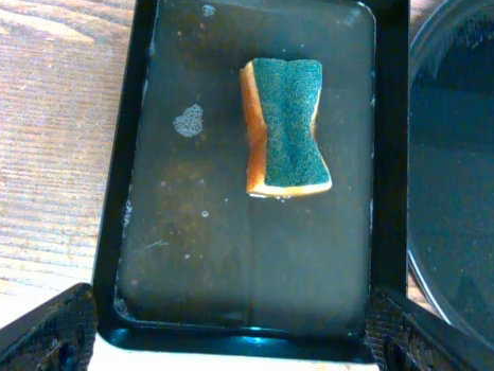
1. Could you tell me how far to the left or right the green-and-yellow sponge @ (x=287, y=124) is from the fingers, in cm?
It's 3.7 cm right.
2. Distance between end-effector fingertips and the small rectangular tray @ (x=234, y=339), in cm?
I estimate 14.5 cm.
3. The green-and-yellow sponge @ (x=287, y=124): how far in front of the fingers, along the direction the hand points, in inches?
Roughly 5.9 in ahead of the tips.
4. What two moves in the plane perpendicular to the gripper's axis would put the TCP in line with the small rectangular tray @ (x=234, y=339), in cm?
It's 0.2 cm right and 11.8 cm down.
